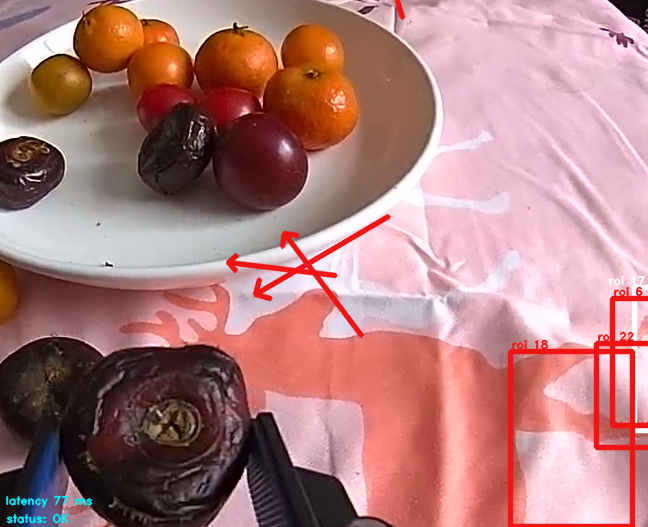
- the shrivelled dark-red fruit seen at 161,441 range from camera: 10.2 cm
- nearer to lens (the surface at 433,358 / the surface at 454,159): the surface at 433,358
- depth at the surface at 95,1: 41.8 cm
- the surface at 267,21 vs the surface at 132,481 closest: the surface at 132,481
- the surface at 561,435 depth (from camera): 17.5 cm
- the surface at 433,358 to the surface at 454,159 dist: 11.6 cm
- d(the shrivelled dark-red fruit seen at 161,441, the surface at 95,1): 44.5 cm
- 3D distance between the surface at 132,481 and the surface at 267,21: 31.1 cm
